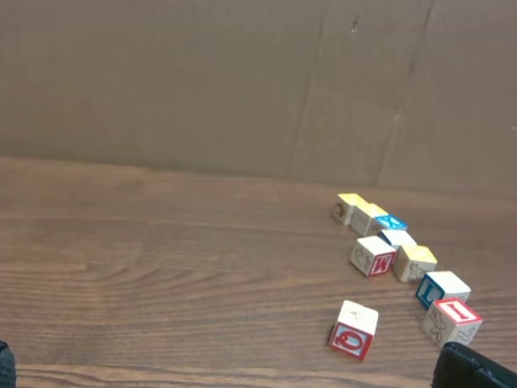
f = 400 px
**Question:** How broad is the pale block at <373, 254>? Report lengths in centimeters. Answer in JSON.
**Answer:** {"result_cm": 4.4}

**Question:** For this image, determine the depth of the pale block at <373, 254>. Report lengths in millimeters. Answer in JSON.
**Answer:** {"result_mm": 414}

